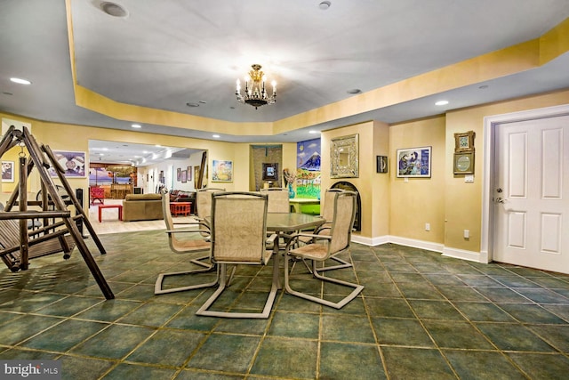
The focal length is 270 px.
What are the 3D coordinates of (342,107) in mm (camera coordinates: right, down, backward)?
(1030, -1462, -4695)

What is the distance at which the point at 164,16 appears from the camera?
7.68 feet

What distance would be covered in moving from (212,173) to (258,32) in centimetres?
509

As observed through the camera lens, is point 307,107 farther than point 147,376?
Yes

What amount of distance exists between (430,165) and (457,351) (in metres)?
3.55

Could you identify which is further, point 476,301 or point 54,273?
point 54,273

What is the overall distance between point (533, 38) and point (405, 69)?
121cm

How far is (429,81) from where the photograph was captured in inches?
138

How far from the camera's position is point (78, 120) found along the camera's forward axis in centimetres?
512

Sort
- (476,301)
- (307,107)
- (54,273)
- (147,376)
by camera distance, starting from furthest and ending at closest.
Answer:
(307,107) > (54,273) > (476,301) > (147,376)

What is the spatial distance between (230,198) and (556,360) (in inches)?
94.1

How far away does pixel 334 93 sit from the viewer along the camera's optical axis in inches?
172

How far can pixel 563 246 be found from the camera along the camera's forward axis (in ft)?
11.0

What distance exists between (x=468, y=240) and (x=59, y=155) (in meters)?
7.62

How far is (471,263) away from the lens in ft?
12.4

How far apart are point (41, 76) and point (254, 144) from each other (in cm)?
491

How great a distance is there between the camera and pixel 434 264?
3.70m

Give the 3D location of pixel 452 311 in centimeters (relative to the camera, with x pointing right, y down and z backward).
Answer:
(145, 104, -229)

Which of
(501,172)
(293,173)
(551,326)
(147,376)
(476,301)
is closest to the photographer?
(147,376)

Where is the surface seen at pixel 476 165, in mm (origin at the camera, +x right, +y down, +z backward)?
(2815, -353, -3902)

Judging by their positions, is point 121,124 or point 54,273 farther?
point 121,124

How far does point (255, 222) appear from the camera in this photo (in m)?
2.20

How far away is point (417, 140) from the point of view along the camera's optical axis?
15.7ft
